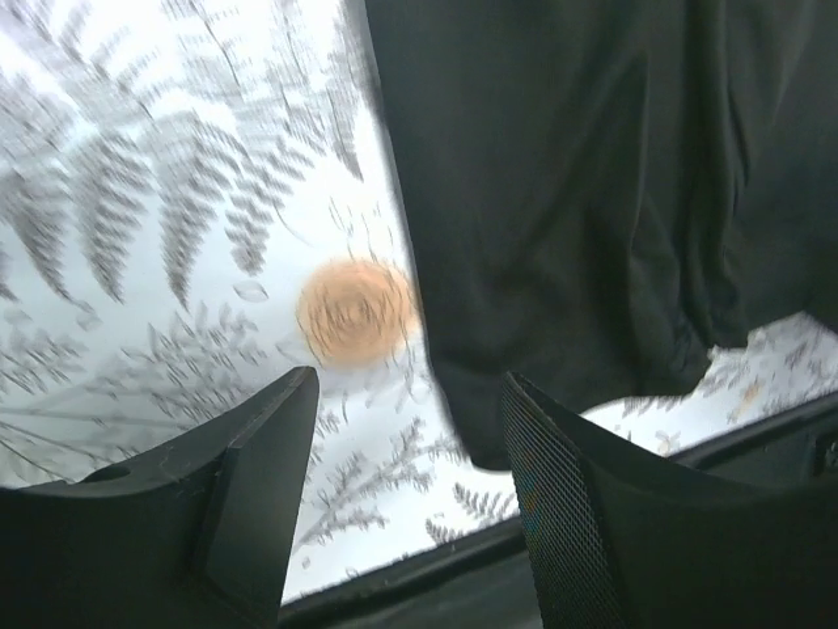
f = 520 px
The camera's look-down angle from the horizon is 61°.
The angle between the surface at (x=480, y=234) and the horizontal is 1°.
